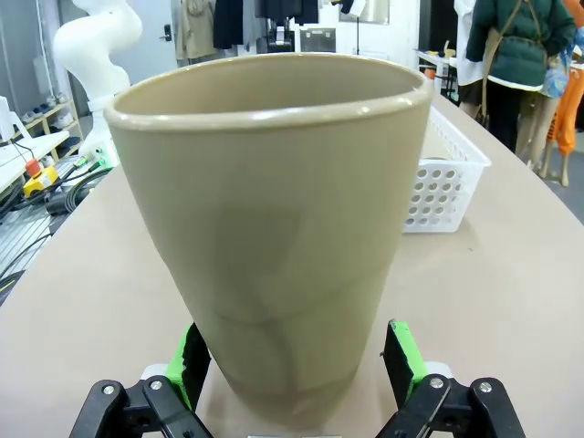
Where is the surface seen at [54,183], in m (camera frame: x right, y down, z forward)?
(-0.541, -0.101, 0.600)

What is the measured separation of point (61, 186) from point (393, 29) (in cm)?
359.8

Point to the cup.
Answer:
[273, 219]

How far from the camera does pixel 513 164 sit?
1.247 ft

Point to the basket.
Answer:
[446, 187]

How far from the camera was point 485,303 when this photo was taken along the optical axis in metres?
0.206

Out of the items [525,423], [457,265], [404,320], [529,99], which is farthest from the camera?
[529,99]

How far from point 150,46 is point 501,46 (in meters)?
3.445

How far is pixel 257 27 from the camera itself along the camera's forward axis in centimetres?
303.1

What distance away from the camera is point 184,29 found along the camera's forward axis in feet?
9.685

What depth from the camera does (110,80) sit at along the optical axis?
1.958ft

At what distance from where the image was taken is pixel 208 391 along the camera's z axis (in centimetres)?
16.7

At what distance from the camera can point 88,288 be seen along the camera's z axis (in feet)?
0.759

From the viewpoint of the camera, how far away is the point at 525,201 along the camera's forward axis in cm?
30.8

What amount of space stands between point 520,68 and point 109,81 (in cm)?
162.5

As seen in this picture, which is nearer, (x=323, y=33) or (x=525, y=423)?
(x=525, y=423)

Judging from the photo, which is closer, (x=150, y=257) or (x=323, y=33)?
(x=150, y=257)

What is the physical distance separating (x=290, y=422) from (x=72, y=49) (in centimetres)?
72.0

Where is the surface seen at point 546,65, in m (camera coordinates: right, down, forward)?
(1.257, -0.820, 1.167)
